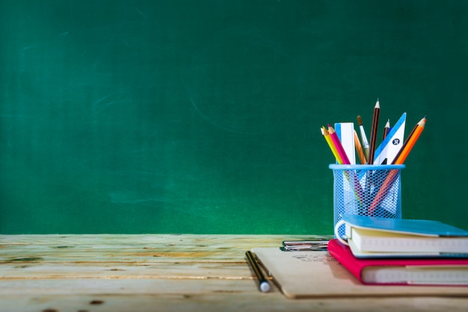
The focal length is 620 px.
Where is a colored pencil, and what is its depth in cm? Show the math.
Pixel: (374, 133)
Endpoints: (370, 164), (377, 98)
Apparent size = √((377 - 370)² + (164 - 98)²) = 66 px
Real size ≈ 8.2 cm
Depth = focal length × real size / apparent size = 620 × 8.2 / 66 = 77.0 cm
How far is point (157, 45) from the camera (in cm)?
98.8
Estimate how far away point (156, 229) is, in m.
0.989
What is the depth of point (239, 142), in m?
0.988
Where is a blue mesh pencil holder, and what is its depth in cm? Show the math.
Pixel: (366, 191)
Endpoints: (333, 194), (401, 188)
Apparent size = √((401 - 333)² + (194 - 188)²) = 68 px
Real size ≈ 8.1 cm
Depth = focal length × real size / apparent size = 620 × 8.1 / 68 = 73.9 cm
